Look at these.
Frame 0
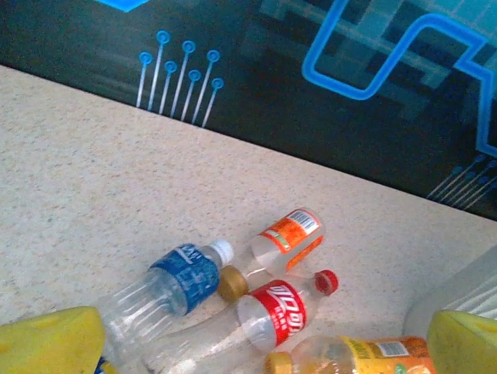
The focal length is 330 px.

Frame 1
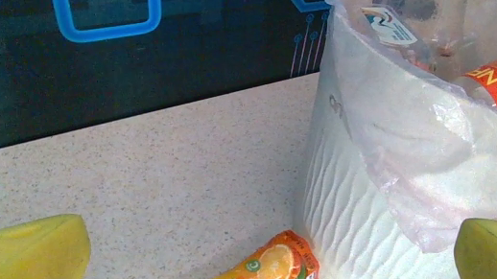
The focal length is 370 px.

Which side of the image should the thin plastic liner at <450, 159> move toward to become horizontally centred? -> Left
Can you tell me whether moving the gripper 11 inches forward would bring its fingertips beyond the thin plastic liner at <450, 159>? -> Yep
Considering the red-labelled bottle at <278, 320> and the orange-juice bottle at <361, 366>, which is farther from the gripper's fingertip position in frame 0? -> The orange-juice bottle
